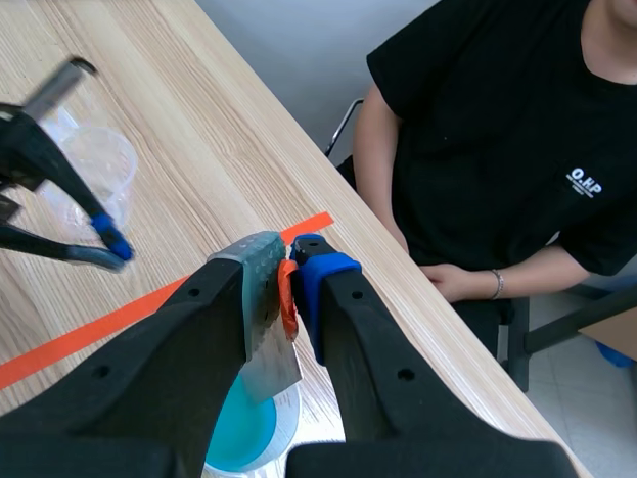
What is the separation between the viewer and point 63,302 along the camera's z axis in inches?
14.94

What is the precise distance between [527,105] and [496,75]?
64 millimetres

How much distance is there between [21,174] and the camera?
217 millimetres

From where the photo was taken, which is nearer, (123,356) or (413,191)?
(123,356)

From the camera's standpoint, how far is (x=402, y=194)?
70.3cm

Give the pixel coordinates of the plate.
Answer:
(266,343)

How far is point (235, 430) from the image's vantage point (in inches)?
14.12

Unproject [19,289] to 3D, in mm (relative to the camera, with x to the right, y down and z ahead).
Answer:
(-278, 47, 373)

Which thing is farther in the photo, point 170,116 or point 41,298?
point 170,116

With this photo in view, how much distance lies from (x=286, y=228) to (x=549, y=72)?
0.425 meters

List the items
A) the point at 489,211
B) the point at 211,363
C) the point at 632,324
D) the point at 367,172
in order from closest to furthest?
the point at 211,363 → the point at 489,211 → the point at 367,172 → the point at 632,324

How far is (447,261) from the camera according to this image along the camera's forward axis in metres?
0.692

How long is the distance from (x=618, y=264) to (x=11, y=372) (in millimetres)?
842

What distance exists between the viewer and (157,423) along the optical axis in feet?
0.233

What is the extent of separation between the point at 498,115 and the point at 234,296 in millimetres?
609

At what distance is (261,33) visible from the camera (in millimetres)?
848

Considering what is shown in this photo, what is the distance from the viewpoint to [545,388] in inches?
55.67

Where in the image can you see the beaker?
(248, 431)

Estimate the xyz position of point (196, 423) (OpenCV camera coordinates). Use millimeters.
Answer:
(-26, 40, 86)
